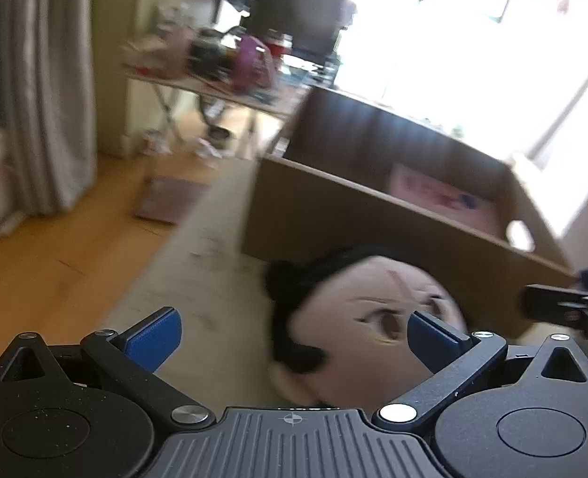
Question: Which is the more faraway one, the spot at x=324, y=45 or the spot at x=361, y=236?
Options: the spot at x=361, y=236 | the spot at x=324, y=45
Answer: the spot at x=324, y=45

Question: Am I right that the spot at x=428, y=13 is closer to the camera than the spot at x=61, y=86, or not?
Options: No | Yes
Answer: No

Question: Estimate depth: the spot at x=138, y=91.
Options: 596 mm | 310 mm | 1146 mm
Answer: 1146 mm

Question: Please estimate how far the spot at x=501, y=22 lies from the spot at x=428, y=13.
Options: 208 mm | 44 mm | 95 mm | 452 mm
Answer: 452 mm

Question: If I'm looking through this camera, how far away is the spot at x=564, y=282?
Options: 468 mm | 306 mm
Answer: 306 mm

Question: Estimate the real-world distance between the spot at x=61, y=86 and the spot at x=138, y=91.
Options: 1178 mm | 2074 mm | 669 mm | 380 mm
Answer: 380 mm

